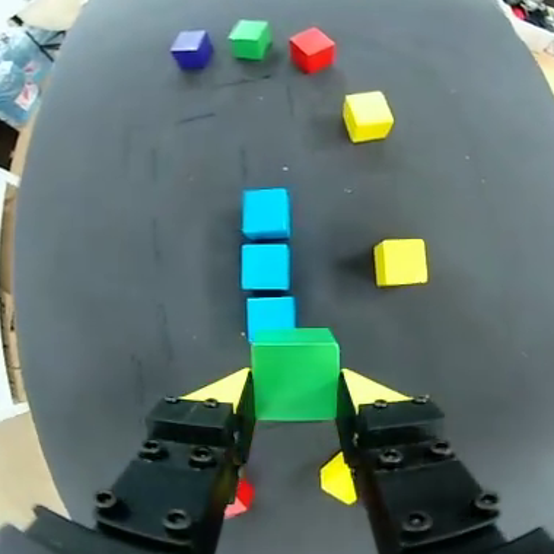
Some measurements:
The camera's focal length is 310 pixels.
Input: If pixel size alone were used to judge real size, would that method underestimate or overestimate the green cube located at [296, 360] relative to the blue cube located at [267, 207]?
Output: overestimate
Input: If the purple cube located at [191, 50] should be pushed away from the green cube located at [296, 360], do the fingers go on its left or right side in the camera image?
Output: right
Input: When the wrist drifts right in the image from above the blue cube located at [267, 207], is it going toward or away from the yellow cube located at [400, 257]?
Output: toward
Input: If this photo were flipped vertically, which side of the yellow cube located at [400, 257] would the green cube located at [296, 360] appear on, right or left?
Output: left
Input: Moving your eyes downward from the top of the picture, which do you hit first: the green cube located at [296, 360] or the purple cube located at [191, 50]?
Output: the purple cube
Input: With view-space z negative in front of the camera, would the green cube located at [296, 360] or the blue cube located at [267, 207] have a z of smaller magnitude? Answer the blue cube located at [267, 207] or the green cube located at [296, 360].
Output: the green cube
